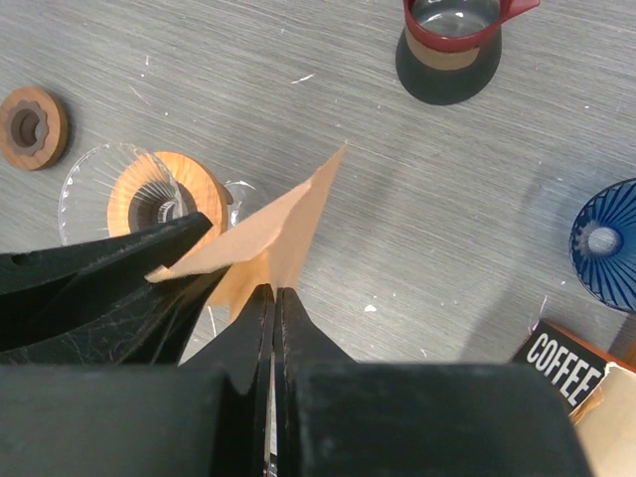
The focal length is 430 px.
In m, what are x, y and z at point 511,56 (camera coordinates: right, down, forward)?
(0.173, -0.164, 0.401)

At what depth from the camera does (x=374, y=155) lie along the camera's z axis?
42.7 cm

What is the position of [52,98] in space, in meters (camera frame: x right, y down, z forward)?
(-0.311, -0.164, 0.477)

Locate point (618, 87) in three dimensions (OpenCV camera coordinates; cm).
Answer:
(25.3, -12.7, 38.4)

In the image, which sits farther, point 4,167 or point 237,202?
point 4,167

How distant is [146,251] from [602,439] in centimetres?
28.8

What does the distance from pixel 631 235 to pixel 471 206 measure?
124mm

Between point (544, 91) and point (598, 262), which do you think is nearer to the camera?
point (598, 262)

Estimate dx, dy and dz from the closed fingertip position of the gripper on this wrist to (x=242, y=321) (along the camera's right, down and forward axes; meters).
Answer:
(-0.003, 0.001, -0.042)

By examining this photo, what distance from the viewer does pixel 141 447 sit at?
0.029 meters

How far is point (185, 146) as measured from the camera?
1.540 ft

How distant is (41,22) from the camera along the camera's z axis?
0.507 metres

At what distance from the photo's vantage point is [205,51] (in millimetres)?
462

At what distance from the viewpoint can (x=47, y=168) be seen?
510 mm

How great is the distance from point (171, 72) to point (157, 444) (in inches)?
20.04

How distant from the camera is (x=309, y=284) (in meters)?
0.446

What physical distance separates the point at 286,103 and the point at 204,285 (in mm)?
315

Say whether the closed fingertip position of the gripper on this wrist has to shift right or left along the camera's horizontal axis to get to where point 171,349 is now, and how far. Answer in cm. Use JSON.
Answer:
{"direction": "left", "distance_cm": 3.9}

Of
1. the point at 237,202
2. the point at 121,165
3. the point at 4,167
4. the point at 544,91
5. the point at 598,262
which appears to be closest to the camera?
the point at 121,165

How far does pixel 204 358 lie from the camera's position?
0.273ft

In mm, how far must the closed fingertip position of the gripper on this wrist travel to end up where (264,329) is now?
47

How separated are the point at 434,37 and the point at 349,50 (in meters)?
0.155

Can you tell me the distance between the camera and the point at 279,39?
1.457 feet

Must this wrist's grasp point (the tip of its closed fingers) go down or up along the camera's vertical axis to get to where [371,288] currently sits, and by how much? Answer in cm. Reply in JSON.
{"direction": "down", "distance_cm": 3.0}

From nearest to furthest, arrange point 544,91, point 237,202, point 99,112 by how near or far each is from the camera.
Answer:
point 544,91 → point 237,202 → point 99,112

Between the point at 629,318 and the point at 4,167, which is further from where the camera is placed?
the point at 4,167

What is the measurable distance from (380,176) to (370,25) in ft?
0.484
